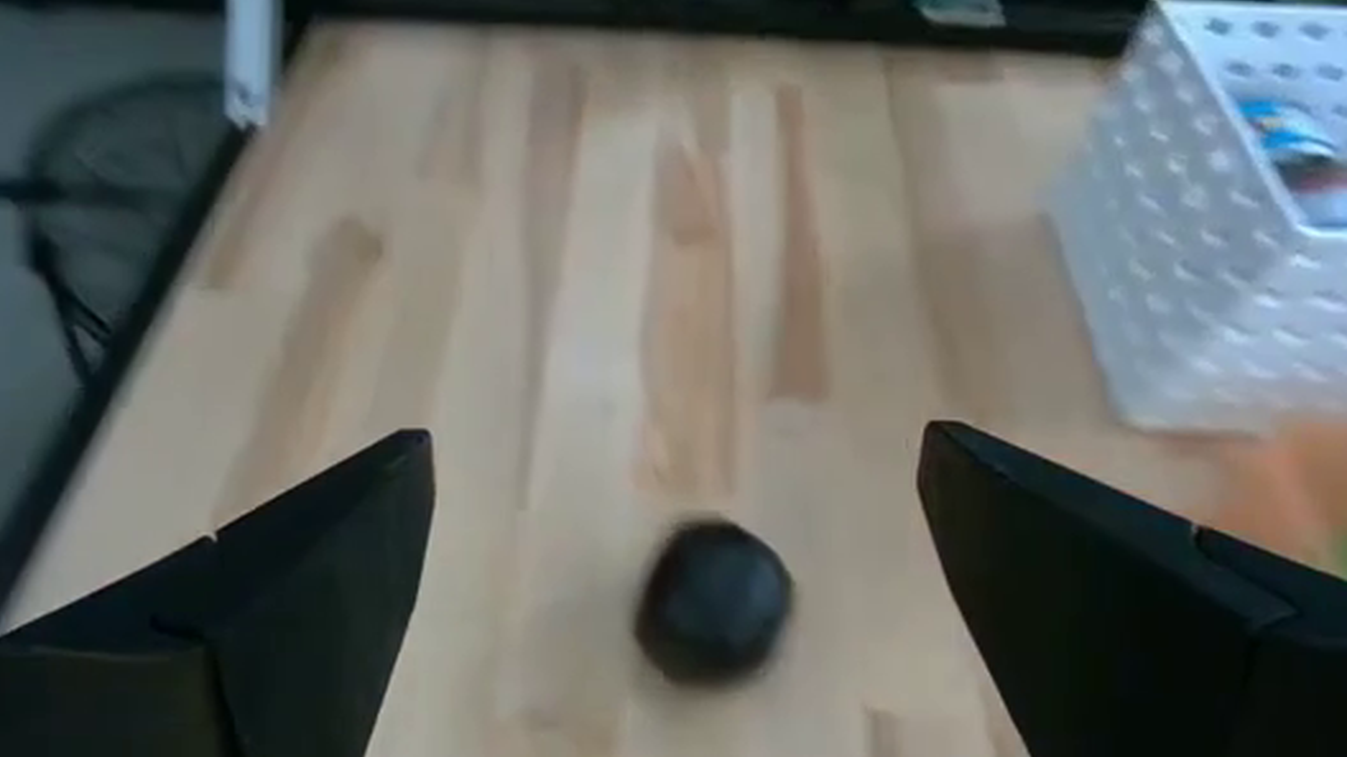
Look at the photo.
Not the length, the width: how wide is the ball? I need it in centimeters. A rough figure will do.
approximately 5 cm
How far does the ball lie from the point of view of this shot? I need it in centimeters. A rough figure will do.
approximately 27 cm
